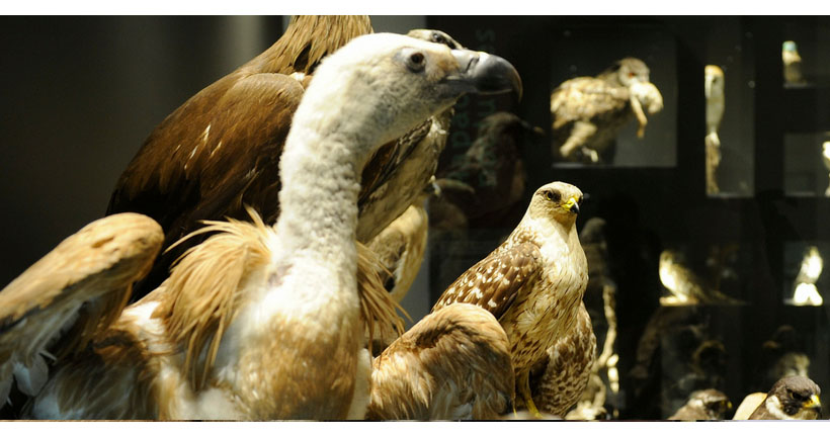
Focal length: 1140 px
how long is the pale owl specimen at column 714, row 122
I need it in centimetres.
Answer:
28 centimetres
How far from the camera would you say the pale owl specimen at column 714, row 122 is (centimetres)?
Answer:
251 centimetres
